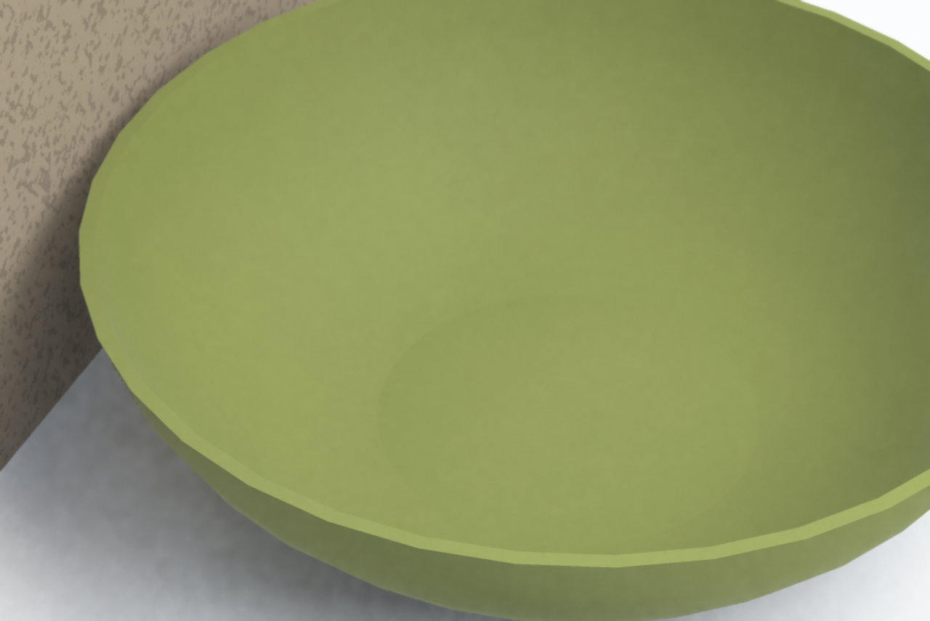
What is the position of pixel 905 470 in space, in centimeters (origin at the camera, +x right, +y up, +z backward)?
(8.5, -3.1, -52.2)

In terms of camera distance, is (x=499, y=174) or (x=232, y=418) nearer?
(x=232, y=418)

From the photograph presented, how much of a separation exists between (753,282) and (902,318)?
0.039 m

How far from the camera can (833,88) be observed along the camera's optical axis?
58.7cm

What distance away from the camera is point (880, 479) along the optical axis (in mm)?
526

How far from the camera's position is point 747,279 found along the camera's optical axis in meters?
0.587

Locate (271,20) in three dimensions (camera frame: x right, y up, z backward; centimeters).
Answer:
(-4.2, 6.2, -58.3)

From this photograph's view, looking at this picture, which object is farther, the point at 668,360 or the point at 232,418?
the point at 668,360

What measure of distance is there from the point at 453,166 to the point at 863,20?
13.8 centimetres

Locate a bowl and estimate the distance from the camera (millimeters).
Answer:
[536, 294], 589 millimeters

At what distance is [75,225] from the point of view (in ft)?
1.818

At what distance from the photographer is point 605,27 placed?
23.79 inches

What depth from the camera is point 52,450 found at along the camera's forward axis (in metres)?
0.555

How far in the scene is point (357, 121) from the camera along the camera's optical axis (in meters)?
0.596

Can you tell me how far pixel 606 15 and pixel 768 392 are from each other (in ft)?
0.319

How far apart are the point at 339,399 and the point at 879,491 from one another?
11.4cm

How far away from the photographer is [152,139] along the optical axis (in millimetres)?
556
